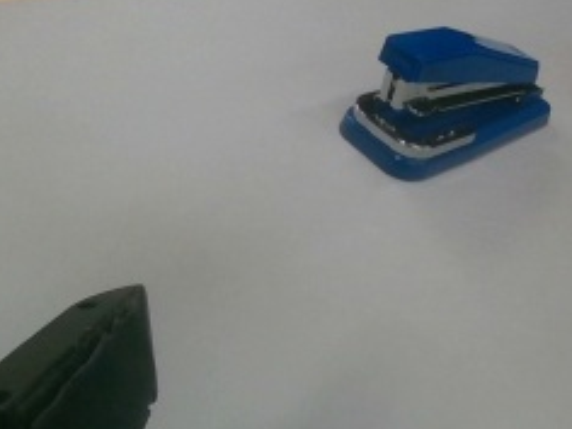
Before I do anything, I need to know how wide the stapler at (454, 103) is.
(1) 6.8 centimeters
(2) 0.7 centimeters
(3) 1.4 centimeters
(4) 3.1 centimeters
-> (1)
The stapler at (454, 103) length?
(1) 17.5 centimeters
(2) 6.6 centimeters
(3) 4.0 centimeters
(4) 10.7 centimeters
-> (4)
